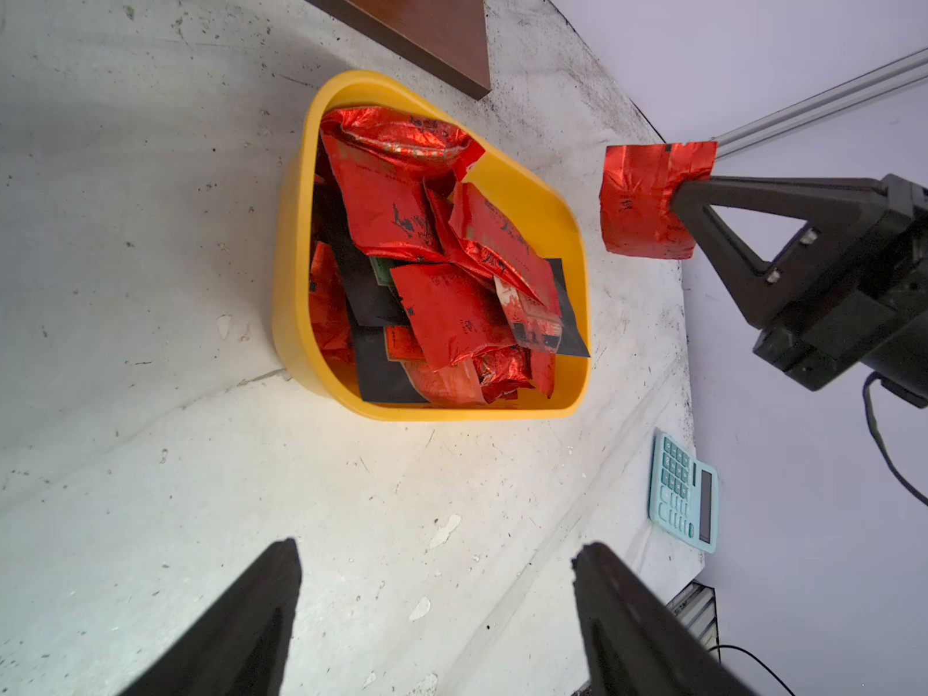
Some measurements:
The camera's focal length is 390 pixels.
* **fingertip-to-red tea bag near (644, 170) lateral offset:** 11.7 centimeters to the right
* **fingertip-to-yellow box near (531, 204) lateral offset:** 7.1 centimeters to the right
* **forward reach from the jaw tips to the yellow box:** 26.3 centimeters
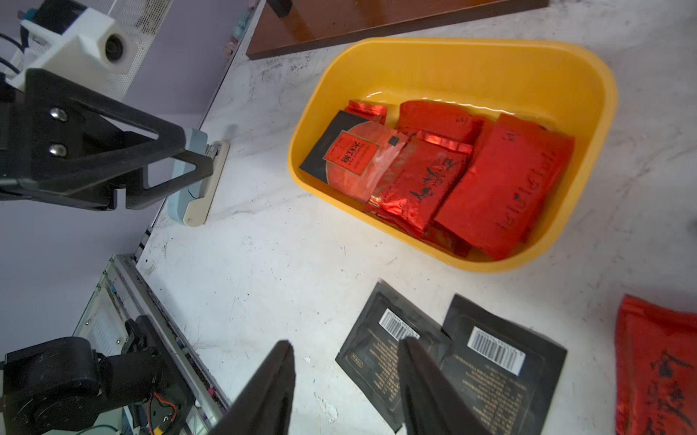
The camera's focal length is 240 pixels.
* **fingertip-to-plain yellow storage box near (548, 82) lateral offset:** 15.6 centimeters to the right
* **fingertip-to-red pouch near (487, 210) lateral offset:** 10.4 centimeters to the right
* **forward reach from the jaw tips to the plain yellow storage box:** 14.9 centimeters
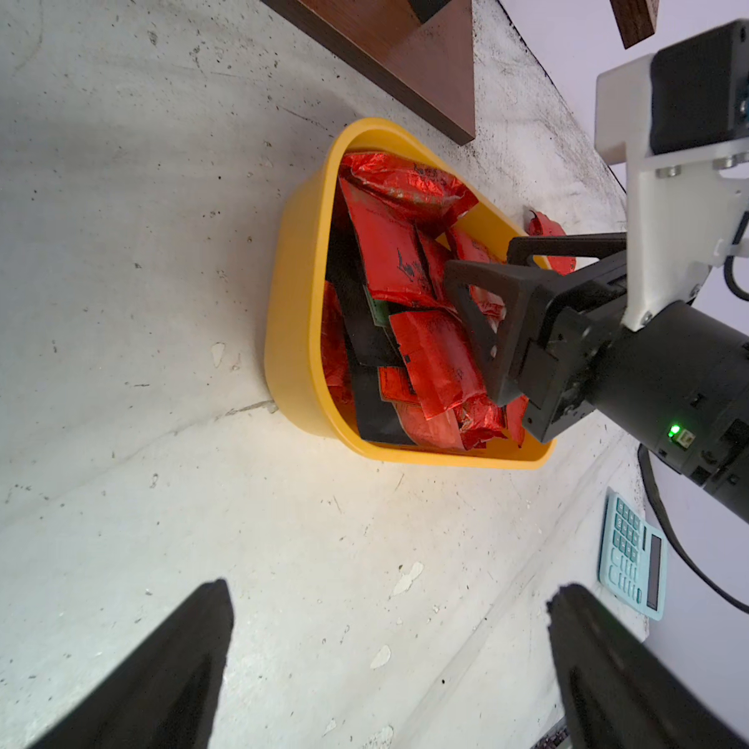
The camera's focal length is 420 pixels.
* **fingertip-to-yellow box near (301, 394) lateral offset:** 4.3 centimeters to the left
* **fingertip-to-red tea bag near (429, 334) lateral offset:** 1.8 centimeters to the right
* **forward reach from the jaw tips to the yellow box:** 10.2 centimeters
